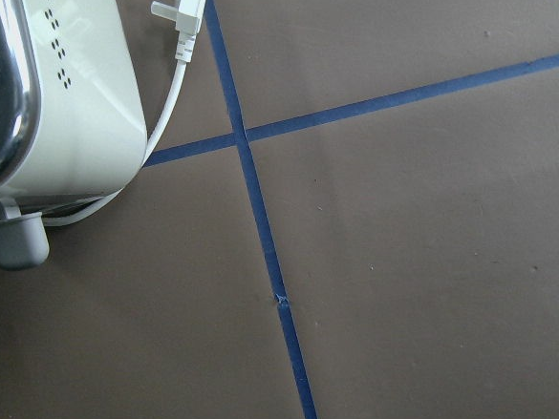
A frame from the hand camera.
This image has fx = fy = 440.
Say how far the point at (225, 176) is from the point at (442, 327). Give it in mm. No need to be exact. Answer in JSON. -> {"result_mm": 212}
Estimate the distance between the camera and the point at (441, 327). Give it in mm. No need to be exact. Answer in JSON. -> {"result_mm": 354}
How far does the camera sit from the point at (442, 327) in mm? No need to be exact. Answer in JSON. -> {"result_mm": 354}
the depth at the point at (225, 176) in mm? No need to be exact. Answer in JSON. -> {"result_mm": 347}
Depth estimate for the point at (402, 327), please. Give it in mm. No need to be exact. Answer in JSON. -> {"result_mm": 354}
